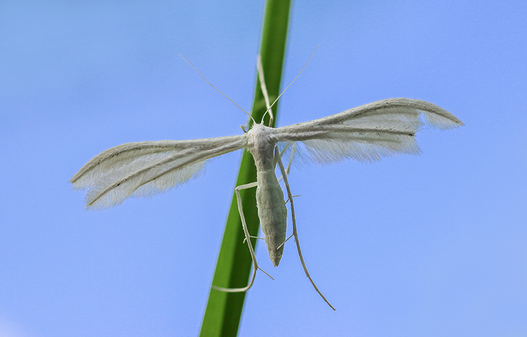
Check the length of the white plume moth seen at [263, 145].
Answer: ~2.7 cm
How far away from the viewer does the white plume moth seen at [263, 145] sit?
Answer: ~2.5 cm
